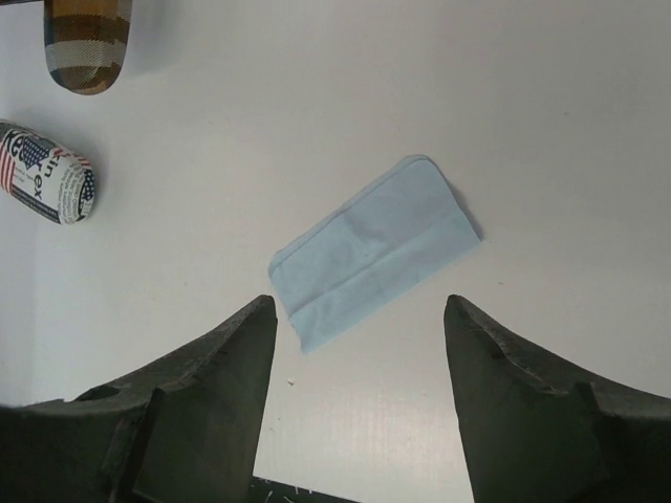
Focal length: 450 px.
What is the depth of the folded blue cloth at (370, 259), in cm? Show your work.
Real size ≈ 6.8 cm
Opposite edges: (338, 208), (395, 298)
Size in pixels = sqrt((395 - 338)^2 + (298 - 208)^2) = 107 px
Distance from the camera = focal length * real size / size in pixels = 450 * 6.8 / 107 = 28.6 cm
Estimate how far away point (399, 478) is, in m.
0.268
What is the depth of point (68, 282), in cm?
41.1
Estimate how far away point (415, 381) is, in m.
0.265
